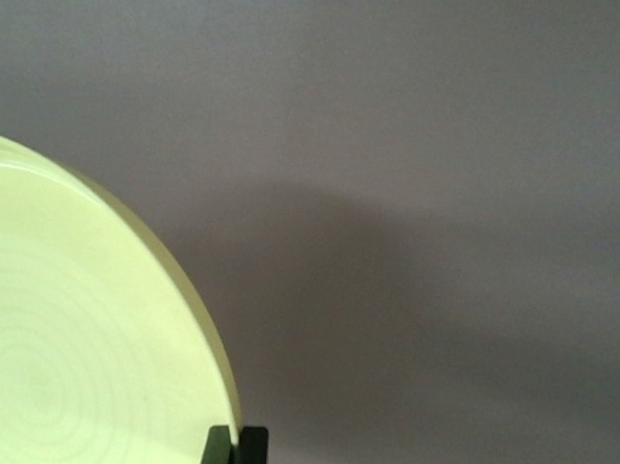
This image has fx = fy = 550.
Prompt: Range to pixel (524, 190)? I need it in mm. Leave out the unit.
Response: 322

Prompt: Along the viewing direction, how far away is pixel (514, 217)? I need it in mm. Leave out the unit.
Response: 326

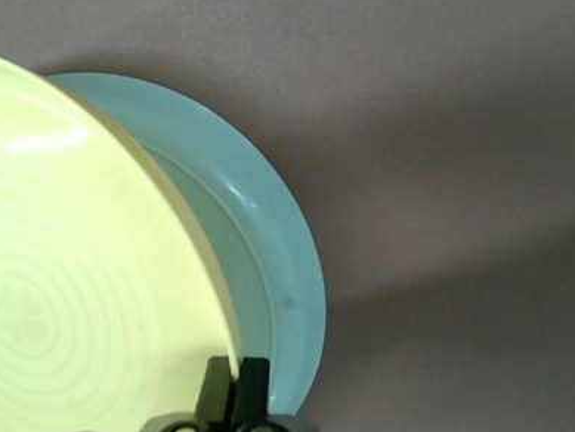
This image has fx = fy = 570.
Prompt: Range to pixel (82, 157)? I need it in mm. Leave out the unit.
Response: 169

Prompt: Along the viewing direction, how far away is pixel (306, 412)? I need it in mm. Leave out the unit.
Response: 234

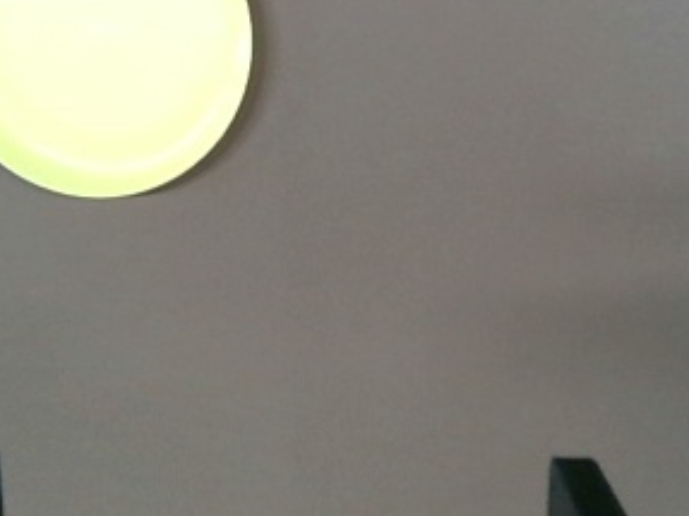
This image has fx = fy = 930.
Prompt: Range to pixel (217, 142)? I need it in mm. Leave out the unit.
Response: 532

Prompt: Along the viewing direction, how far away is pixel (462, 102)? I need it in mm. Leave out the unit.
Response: 528

